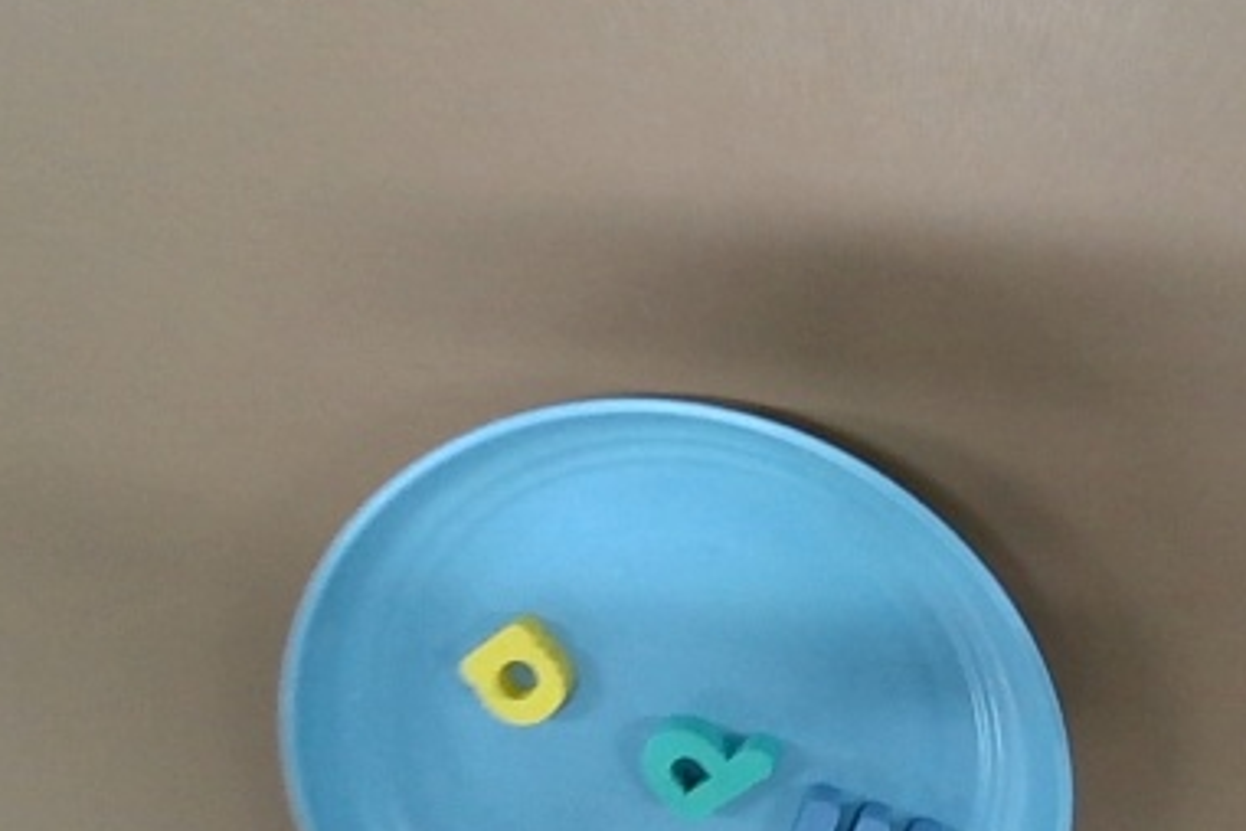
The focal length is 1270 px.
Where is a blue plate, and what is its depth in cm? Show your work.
Position in the image: (727, 574)
Edges: (286, 757), (1067, 757)
Apparent span = 1067 - 286 = 781 px
True span ≈ 19.4 cm
Distance from the camera = focal length · true span / apparent span = 1270 · 19.4 / 781 = 31.5 cm
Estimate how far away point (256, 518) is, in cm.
33.2
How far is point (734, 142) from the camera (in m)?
0.29
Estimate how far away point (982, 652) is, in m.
0.30
